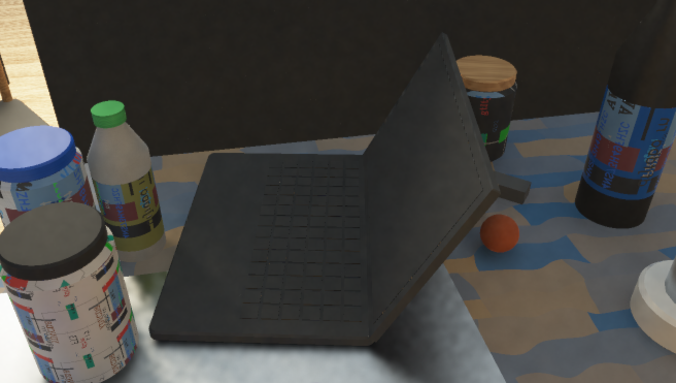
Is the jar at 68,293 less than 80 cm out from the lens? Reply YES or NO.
YES
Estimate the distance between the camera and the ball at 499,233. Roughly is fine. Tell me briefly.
64 cm.
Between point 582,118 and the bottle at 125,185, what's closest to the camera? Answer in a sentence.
The bottle at 125,185 is nearer.
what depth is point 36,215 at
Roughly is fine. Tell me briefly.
48 cm.
